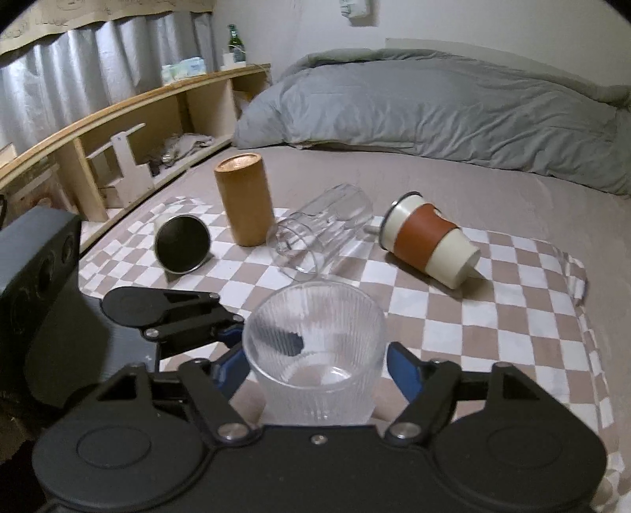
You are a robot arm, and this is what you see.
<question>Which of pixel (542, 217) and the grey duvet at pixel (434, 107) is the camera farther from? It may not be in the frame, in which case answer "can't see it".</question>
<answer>the grey duvet at pixel (434, 107)</answer>
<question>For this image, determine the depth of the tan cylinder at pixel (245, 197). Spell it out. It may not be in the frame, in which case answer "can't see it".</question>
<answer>fourteen inches</answer>
